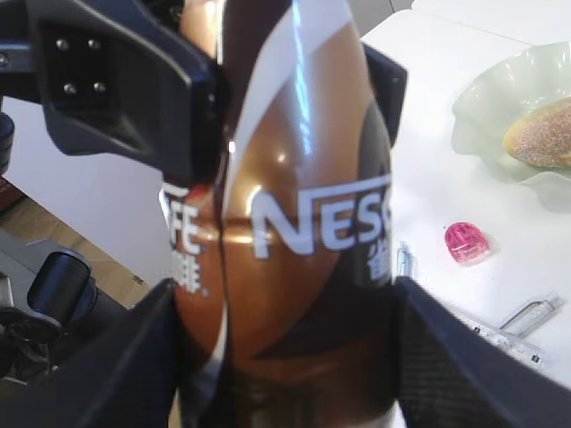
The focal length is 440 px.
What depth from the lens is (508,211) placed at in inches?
18.74

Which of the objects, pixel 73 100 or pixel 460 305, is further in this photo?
pixel 460 305

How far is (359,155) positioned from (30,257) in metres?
0.505

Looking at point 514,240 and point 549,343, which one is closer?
point 549,343

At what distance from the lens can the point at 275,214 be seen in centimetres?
8.6

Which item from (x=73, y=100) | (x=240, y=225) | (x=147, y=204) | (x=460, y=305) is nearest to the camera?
(x=240, y=225)

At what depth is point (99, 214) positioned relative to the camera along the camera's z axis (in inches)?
52.70

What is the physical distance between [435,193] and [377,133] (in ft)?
1.558

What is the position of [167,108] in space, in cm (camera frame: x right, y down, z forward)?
(-2.4, -2.2, 9.0)

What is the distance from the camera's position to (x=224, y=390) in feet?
0.310

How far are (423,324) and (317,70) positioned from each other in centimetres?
5.6

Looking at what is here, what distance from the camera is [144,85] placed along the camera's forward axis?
0.096 m

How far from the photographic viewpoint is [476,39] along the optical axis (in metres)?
0.682

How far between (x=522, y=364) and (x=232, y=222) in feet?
0.189

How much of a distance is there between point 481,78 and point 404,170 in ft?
0.474

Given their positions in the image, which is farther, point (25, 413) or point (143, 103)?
point (143, 103)

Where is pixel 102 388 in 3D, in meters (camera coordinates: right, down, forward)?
(-0.029, 0.027, 0.071)

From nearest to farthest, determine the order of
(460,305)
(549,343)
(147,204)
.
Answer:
(549,343) → (460,305) → (147,204)

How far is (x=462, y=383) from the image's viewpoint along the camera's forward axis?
0.075 meters

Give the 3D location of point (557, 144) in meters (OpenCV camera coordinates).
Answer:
(0.273, -0.069, 0.441)

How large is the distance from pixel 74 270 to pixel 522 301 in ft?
1.555

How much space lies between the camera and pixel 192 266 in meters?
0.093

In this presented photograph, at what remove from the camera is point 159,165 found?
0.318ft
